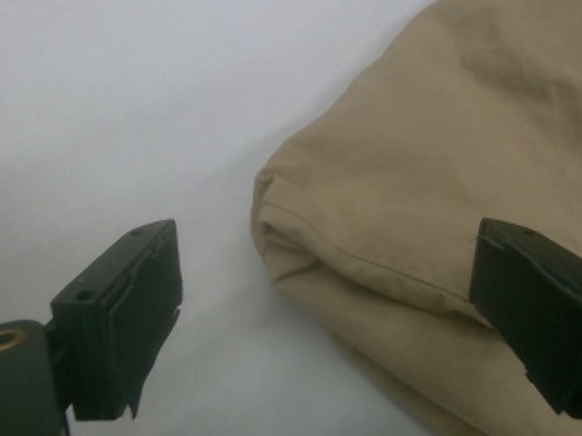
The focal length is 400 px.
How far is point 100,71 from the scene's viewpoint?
0.182m

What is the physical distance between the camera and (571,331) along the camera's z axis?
67 millimetres

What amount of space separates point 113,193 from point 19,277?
0.146ft

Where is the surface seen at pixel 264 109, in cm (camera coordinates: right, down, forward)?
(-1.2, -5.1, 18.5)

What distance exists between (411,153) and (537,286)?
0.358 feet

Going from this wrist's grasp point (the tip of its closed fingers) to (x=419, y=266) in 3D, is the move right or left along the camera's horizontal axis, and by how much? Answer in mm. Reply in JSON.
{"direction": "right", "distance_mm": 38}

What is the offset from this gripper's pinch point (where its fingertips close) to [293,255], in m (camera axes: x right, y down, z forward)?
(-0.008, 0.006, 0.031)

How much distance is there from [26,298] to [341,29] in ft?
0.637

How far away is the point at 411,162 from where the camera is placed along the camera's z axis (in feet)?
0.574

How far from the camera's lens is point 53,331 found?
0.208 ft

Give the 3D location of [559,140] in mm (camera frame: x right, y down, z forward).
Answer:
(135, -39, 199)

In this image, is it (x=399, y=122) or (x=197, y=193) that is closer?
(x=197, y=193)

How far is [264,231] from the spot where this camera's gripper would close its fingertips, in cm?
4.0

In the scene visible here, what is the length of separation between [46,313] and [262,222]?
81mm

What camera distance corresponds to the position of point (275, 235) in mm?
146

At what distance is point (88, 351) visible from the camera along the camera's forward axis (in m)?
0.064

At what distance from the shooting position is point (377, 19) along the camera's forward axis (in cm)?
22.2

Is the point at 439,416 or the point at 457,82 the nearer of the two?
the point at 439,416

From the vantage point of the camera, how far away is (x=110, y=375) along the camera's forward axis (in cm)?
6.5

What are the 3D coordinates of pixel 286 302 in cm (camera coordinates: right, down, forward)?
(-0.2, 3.1, 14.5)

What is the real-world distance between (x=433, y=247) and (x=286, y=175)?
6.4 centimetres

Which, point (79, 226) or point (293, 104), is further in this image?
point (293, 104)

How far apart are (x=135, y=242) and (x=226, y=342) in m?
0.067

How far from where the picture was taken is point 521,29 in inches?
8.82

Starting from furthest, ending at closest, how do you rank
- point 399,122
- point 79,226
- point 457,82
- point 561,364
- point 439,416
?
point 457,82 > point 399,122 > point 79,226 > point 439,416 > point 561,364

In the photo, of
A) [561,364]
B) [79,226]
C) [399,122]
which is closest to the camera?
[561,364]

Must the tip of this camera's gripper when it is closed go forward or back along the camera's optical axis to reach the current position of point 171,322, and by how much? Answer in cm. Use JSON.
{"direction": "back", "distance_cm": 2.1}
